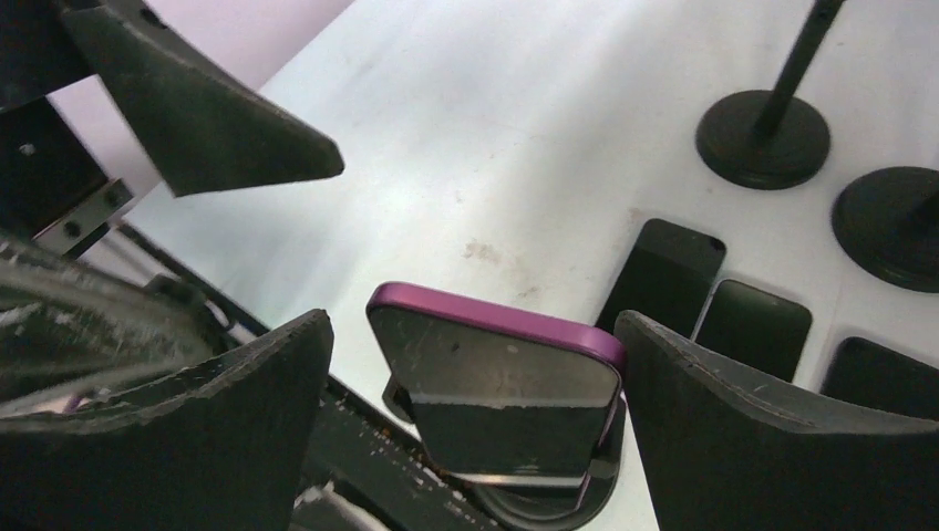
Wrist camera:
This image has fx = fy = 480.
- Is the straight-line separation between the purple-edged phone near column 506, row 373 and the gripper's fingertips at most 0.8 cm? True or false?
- false
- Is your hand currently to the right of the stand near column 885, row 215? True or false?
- false
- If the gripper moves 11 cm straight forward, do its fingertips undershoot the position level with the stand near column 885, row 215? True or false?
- true
